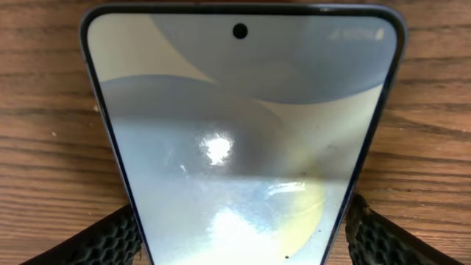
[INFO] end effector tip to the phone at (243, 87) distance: 55 mm
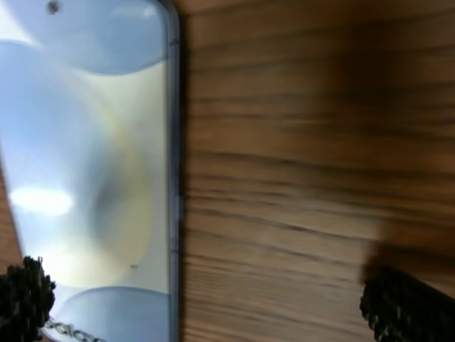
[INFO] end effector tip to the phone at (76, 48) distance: 79 mm
